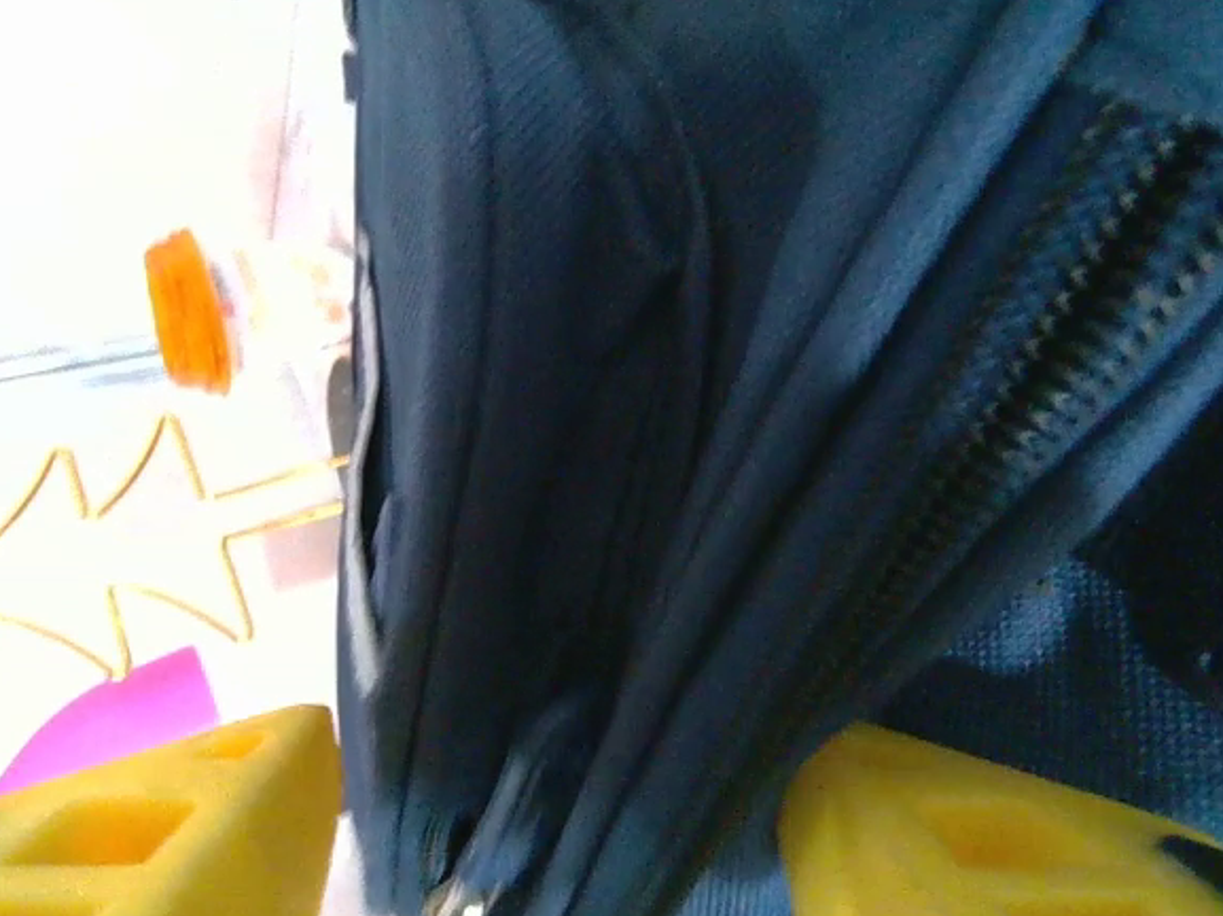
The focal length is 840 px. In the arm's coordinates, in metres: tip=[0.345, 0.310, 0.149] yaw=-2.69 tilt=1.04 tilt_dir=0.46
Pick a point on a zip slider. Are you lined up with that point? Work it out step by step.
Zip slider: at (490, 866)
Where the gripper would land if lowered straight down: (558, 755)
Gap right in the image: about 0.002 m
Gap up in the image: about -0.009 m
Image right, in the arm's axes = (cos(yaw), sin(yaw)) = (cos(-2.69), sin(-2.69)) = (-0.900, -0.436)
Image up, in the arm's axes = (-sin(yaw), cos(yaw)) = (0.436, -0.900)
Move = gap right * image right + gap up * image up = 0.002 * (-0.900, -0.436) + (-0.009) * (0.436, -0.900) = (-0.006, 0.007) m
Target = tip + move = (0.345, 0.310) + (-0.006, 0.007) = (0.339, 0.317) m
Length of the move = sqrt((-0.006)^2 + 0.007^2) = 0.009 m
Lined up (within 0.02 m)? 0.009 < 0.02, so yes
